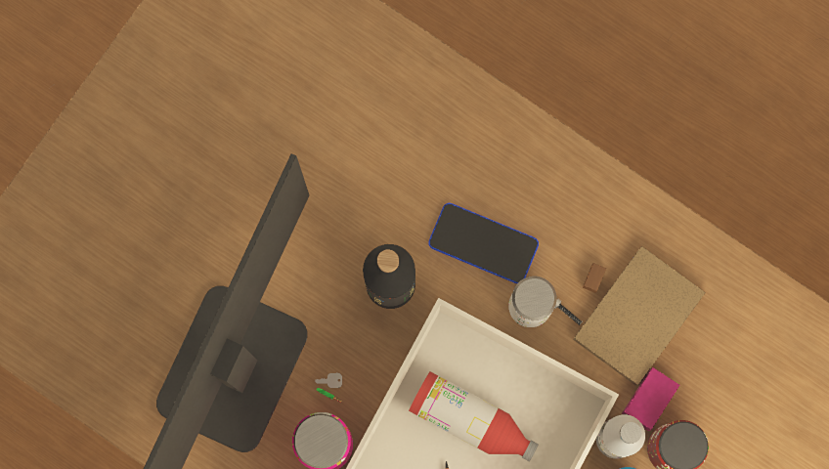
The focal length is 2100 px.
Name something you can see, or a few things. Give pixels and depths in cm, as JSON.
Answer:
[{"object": "monitor", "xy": [228, 360], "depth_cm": 292.9}, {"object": "jar", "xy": [677, 446], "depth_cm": 304.8}]

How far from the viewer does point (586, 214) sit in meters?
3.24

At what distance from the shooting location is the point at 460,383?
3.20 m

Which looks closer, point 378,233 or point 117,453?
point 378,233

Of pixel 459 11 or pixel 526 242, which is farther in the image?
pixel 459 11

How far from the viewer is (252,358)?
3118 millimetres

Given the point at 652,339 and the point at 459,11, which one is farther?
the point at 459,11

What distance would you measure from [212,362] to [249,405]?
297 millimetres

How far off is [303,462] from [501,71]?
3.578 feet

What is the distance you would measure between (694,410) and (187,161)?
2.844 feet

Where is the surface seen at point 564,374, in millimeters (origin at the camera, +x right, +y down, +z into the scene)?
(224, 210, 3143)

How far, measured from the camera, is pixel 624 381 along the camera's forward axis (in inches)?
126.13

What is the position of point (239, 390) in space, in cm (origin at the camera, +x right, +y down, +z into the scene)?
(-26.1, 23.2, 312.9)

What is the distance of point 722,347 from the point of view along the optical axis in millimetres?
3211

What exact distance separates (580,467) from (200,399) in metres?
0.56

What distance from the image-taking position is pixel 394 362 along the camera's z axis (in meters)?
3.21

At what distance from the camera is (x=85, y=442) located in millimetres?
3797

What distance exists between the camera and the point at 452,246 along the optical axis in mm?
3224
